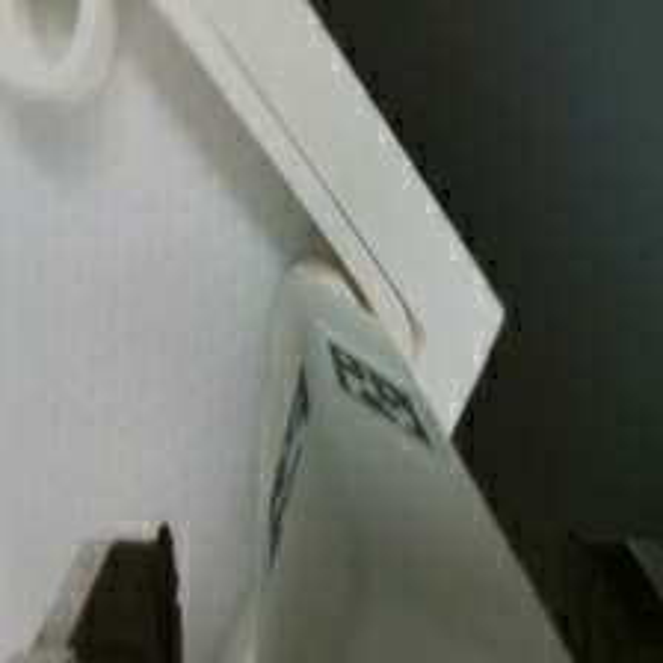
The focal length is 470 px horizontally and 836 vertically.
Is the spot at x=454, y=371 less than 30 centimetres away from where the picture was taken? yes
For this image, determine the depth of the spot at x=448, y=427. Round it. 16 centimetres
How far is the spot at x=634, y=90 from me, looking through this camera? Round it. 19 centimetres
